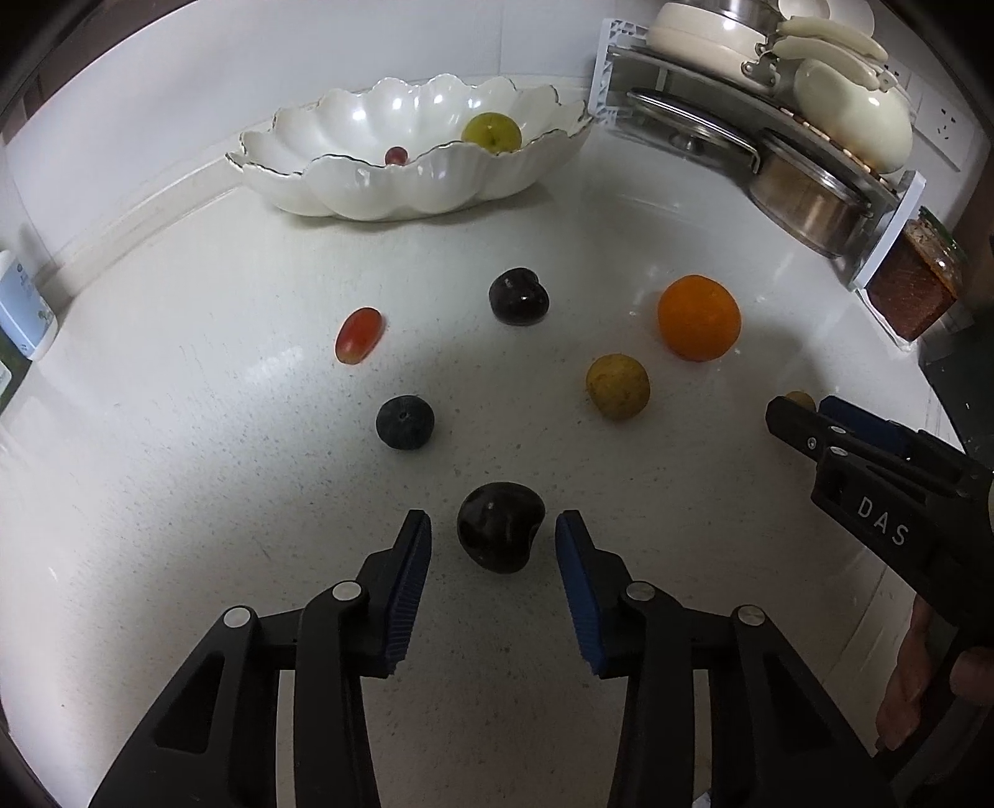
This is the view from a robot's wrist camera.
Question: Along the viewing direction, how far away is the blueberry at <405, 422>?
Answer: 14.0 centimeters

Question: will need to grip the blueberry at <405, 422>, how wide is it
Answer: 2.3 centimeters

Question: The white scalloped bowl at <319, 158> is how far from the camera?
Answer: 14.1 centimeters

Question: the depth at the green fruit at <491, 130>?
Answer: 23.1 centimeters

